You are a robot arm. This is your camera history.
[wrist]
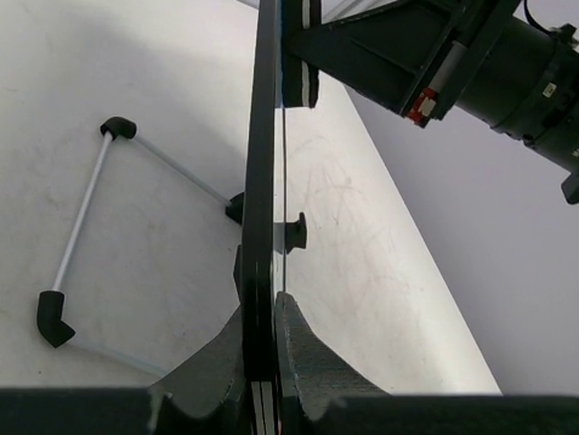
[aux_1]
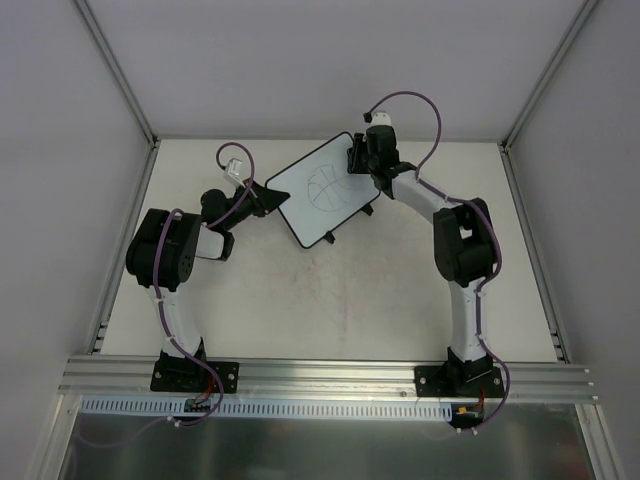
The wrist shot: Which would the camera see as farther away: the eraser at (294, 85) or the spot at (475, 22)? The eraser at (294, 85).
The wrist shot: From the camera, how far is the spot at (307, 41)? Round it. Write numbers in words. Thirty centimetres.
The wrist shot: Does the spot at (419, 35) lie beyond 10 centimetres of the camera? Yes.
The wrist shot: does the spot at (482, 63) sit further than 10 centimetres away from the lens Yes.
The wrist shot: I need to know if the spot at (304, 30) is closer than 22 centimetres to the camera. No.
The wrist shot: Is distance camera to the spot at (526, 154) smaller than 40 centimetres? No.
